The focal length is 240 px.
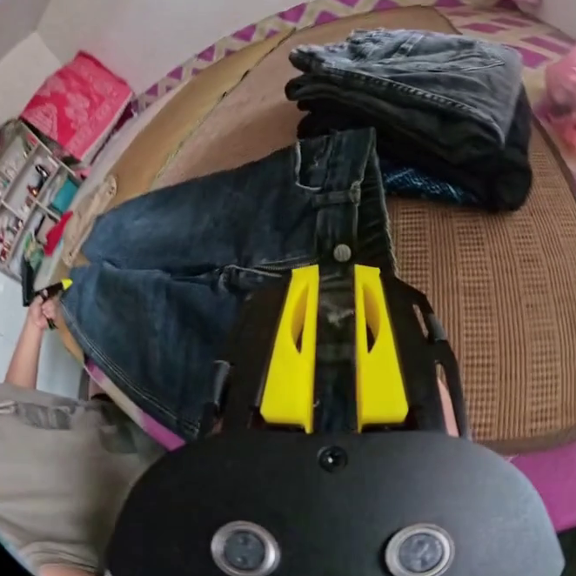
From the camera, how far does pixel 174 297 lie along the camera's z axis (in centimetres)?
36.8

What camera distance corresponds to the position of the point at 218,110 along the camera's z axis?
2.541ft

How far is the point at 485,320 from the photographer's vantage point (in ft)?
0.64

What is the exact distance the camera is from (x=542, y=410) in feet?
0.43

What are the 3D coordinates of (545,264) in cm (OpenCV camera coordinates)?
(27.7, -2.1, 17.0)

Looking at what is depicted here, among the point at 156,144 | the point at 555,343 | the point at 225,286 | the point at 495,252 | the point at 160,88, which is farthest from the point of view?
the point at 160,88

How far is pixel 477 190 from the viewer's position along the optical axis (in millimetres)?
215

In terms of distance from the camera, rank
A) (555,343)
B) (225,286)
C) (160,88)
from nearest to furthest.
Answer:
(555,343), (225,286), (160,88)

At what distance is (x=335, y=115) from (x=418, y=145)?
0.16 meters

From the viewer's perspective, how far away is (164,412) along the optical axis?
328 mm

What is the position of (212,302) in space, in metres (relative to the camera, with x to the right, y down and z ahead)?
(-0.103, 0.020, 0.333)

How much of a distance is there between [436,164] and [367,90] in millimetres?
147

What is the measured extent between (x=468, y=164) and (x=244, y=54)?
6.044 ft

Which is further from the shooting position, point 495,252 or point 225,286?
point 225,286

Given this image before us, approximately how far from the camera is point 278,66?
771 mm

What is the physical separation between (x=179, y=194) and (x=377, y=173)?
0.47m

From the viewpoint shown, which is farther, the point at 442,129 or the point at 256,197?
the point at 256,197

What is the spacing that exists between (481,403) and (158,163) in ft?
3.44

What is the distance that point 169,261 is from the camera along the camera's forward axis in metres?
0.44

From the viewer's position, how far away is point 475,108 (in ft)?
0.57

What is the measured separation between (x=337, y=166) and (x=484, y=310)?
0.834ft

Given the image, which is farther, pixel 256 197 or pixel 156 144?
pixel 156 144

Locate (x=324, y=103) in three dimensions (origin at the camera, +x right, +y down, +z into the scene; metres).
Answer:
(0.048, -0.306, 0.337)
